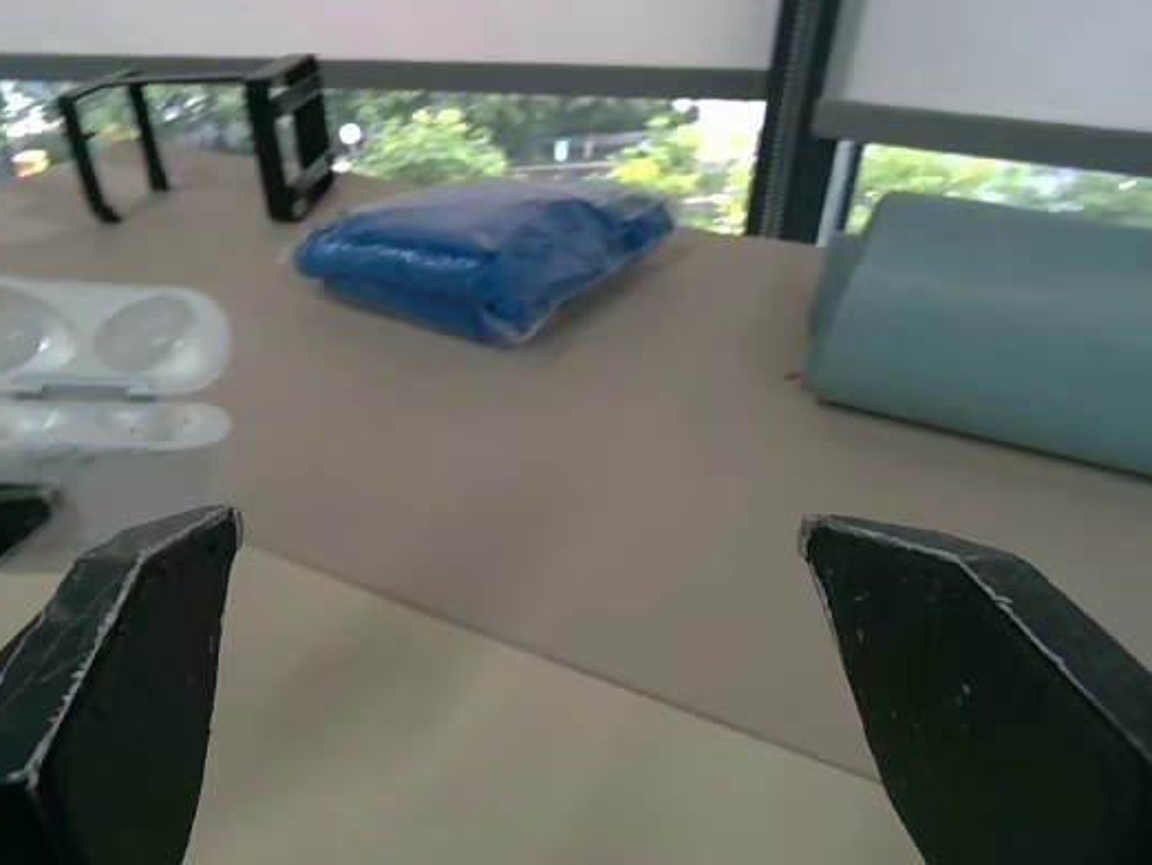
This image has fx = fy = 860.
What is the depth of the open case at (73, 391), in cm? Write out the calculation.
Physical size ≈ 4.9 cm
Edges: (64, 546), (80, 286)
Size in the image = √((80 - 64)² + (546 - 286)²) = 260 px
Distance = focal length × physical size / size in the image = 860 × 4.9 / 260 = 16.2 cm
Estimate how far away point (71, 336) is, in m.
0.164
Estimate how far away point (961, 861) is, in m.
0.074
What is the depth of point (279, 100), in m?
0.549
